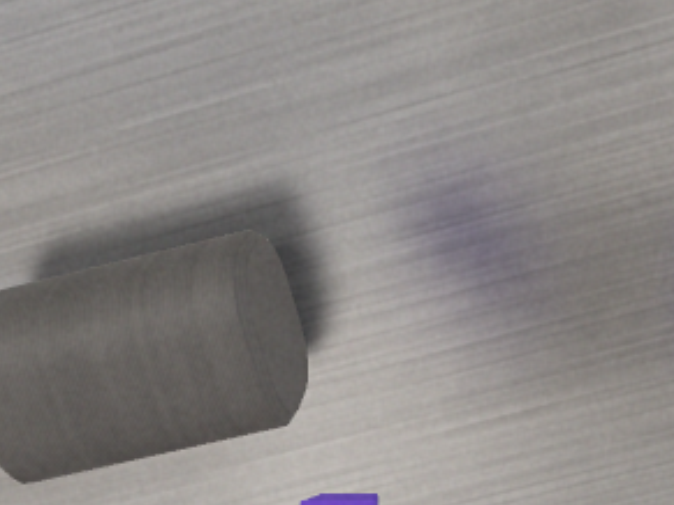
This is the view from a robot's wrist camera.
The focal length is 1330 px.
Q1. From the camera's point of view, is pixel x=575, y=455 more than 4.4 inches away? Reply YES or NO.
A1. YES

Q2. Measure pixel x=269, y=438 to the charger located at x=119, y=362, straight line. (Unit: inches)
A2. 1.3 inches

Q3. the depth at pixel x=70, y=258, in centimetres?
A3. 17.8 centimetres

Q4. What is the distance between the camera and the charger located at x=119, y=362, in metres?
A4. 0.158 metres

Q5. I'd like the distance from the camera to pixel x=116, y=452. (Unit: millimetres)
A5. 163 millimetres

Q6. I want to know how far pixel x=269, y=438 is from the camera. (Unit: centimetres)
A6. 18.3 centimetres

